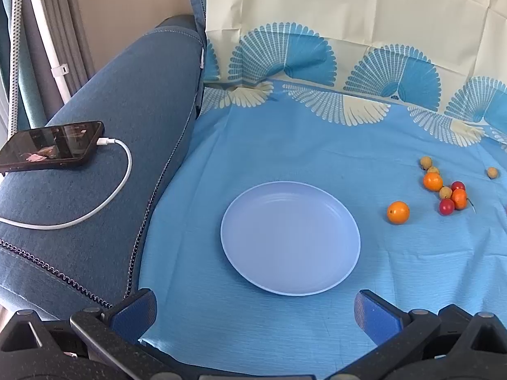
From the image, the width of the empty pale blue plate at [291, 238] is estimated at 7.6 inches.
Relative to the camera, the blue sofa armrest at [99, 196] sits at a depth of 11.9 inches.
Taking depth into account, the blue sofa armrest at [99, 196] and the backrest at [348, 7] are 24.8 inches apart.
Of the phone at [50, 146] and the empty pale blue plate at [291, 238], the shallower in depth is the phone.
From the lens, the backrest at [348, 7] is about 21.2 inches away.
